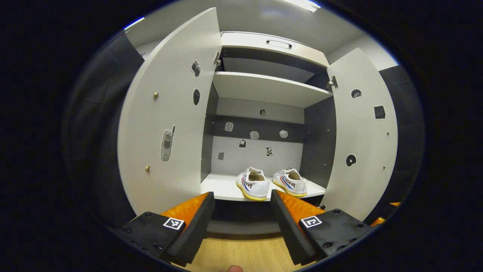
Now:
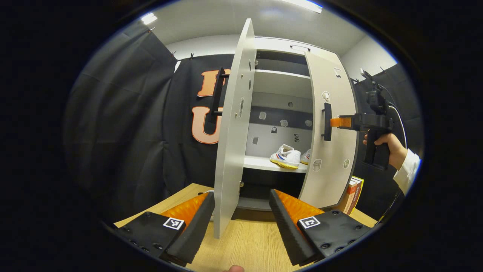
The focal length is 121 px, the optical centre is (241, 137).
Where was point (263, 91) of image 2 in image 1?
[231, 97]
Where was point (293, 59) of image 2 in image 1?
[268, 57]
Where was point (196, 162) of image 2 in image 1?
hidden
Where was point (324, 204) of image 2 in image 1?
hidden
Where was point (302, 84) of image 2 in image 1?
[278, 88]
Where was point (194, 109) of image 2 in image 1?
hidden
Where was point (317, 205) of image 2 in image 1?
hidden
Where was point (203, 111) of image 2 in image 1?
hidden
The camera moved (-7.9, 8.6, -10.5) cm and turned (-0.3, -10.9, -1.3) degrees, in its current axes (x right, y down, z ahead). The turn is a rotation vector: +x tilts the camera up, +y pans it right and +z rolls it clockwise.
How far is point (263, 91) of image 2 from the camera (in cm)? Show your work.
In image 1: (231, 97)
Lens distortion: too large to triangulate
Depth by eye ≈ 69.3 cm
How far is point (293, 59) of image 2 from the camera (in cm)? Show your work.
In image 1: (268, 57)
Lens distortion: too large to triangulate
Depth by eye ≈ 49.3 cm
